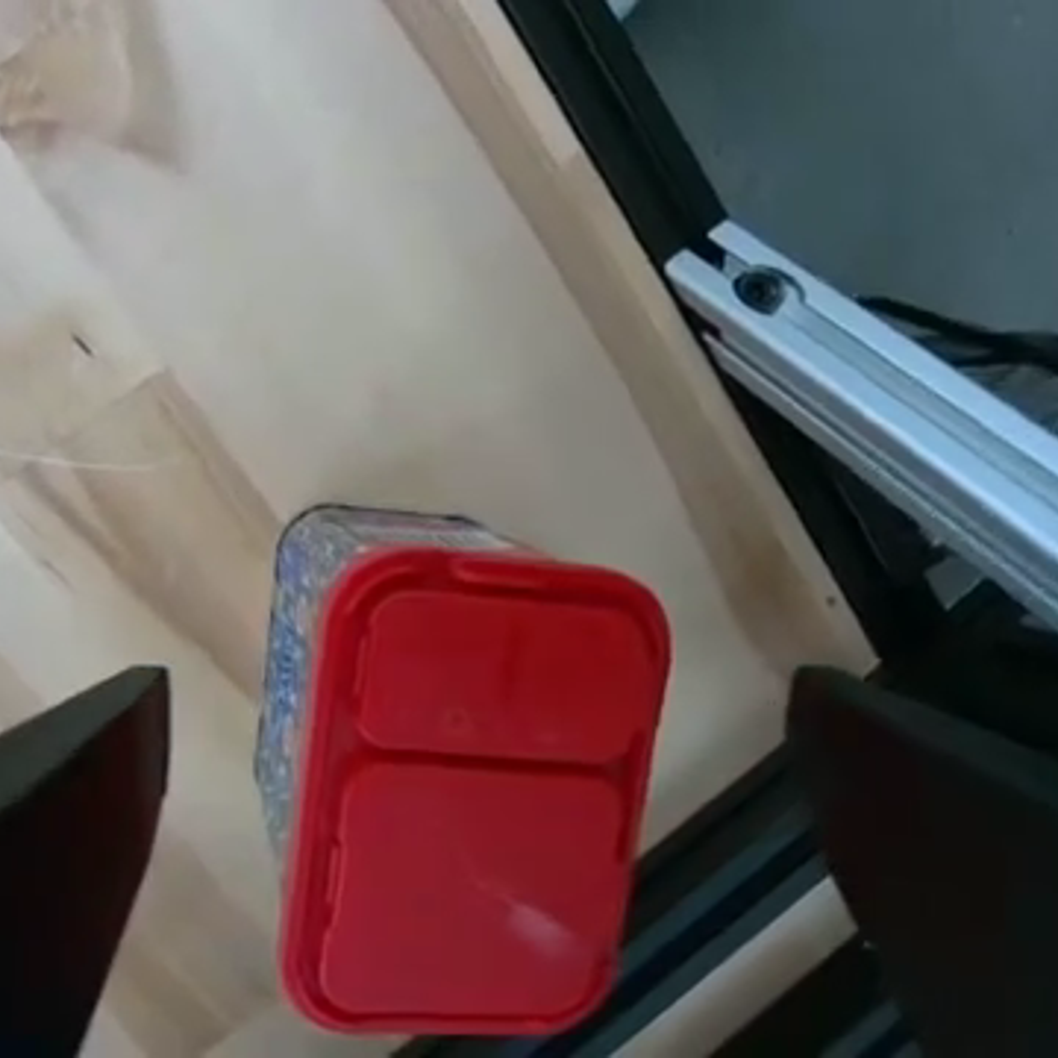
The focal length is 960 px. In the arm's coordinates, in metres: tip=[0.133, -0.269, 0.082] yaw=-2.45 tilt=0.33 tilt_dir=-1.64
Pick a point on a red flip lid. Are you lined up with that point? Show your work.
Red flip lid: at (465, 780)
Going straight down, the gripper lands at: (459, 678)
Offset right in the image: about 0.001 m
Offset up in the image: about -0.014 m
Image right, in the arm's axes = (cos(yaw), sin(yaw)) = (cos(-2.45), sin(-2.45)) = (-0.770, -0.638)
Image up, in the arm's axes = (-sin(yaw), cos(yaw)) = (0.638, -0.770)
Move = offset right * image right + offset up * image up = 0.001 * (-0.770, -0.638) + (-0.014) * (0.638, -0.770) = (-0.010, 0.010) m
New position = tip + move = (0.133, -0.269) + (-0.010, 0.010) = (0.123, -0.259) m
Length of the move = sqrt((-0.010)^2 + 0.010^2) = 0.014 m
Lined up (within 0.02 m)? 0.014 < 0.02, so yes
